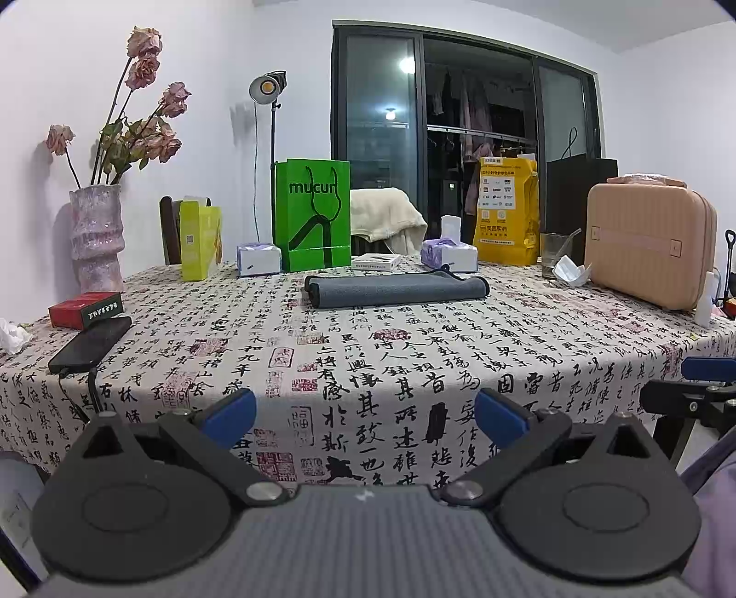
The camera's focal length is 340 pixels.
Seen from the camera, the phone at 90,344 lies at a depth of 12.7 inches.
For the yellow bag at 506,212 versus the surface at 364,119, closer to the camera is the yellow bag at 506,212.
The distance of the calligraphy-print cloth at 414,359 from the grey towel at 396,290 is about 7.9 inches.
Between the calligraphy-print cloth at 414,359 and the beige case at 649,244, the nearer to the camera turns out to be the calligraphy-print cloth.
